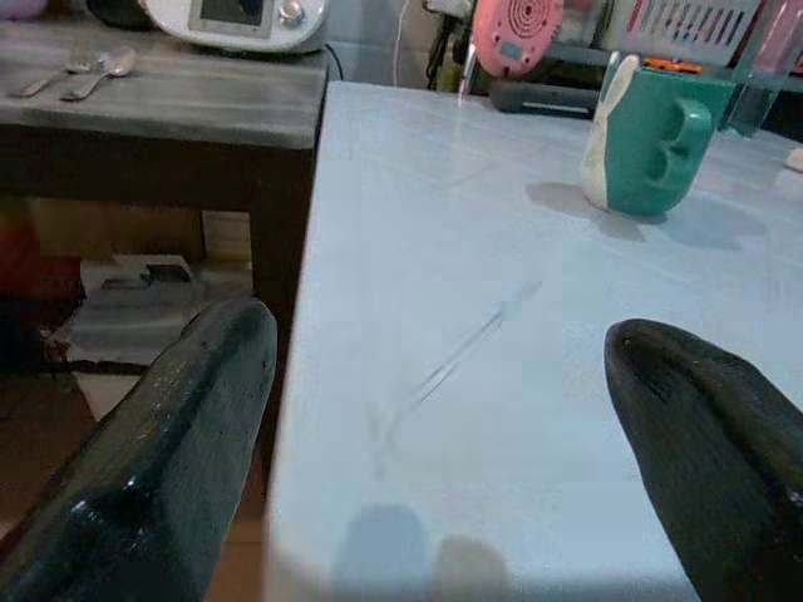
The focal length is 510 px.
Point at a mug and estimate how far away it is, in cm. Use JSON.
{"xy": [646, 141], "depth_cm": 33.4}
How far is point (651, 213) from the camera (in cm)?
36.4
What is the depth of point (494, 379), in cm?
19.4
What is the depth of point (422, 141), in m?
0.51
